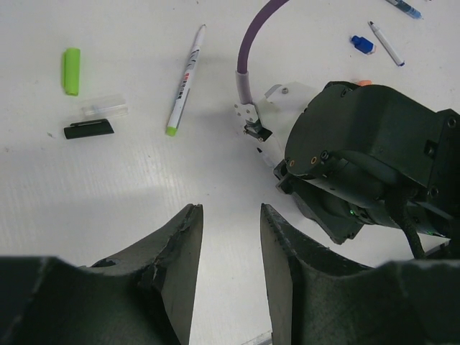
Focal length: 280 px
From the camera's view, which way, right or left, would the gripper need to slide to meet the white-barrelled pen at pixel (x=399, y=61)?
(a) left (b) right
b
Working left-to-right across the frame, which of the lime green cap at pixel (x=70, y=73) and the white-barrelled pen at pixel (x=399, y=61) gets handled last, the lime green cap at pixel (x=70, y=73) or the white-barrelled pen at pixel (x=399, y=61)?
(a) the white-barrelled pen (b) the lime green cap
a
